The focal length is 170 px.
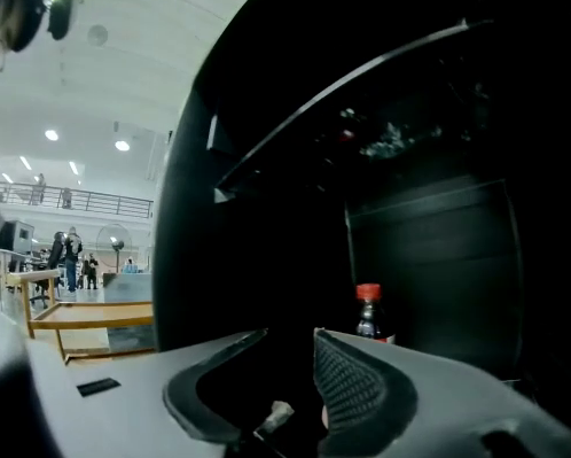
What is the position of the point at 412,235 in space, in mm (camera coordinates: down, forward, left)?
(7, 230, -194)

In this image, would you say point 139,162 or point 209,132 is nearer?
point 209,132

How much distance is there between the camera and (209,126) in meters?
0.197

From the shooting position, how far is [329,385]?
76mm

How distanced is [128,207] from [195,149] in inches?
279.43

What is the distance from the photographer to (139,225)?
4939 mm

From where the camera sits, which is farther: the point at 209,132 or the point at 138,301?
the point at 138,301

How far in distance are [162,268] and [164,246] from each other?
19 millimetres

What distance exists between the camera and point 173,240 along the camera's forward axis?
0.467 ft

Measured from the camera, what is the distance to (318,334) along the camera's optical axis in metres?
0.094

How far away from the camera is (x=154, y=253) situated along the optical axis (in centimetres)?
12.9

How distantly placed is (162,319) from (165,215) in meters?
0.093

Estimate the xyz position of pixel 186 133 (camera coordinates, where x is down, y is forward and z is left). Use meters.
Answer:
(-0.112, 0.174, 0.114)

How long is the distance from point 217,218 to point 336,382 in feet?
0.567

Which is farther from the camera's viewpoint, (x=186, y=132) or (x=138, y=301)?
(x=138, y=301)

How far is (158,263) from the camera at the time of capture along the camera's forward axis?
12.9 cm

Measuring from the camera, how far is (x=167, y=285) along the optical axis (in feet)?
0.422
